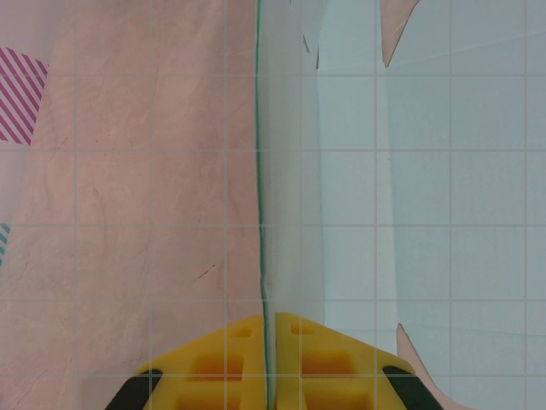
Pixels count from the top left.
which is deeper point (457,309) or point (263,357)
Point (457,309)
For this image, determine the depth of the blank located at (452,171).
Approx. 17.0 cm
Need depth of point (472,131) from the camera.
Approx. 16.7 cm
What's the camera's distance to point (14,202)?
Approx. 35.5 cm
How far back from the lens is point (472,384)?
Approx. 16.1 cm
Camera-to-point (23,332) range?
Approx. 33.4 cm
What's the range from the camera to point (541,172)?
Approx. 15.4 cm
